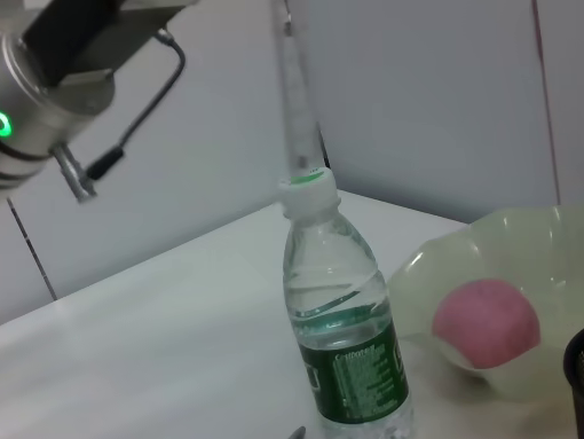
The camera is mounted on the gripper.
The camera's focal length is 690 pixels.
If you guide a person facing the camera toward the pen holder at pixel [583, 357] by clock directions, with 12 straight ahead, is it closer to 9 o'clock or 3 o'clock?
a) 3 o'clock b) 9 o'clock
Answer: b) 9 o'clock
With x increasing rightward, is the step dx from the image centre to the pen holder at pixel [583, 357] positive?
a) yes b) no
Answer: a) yes
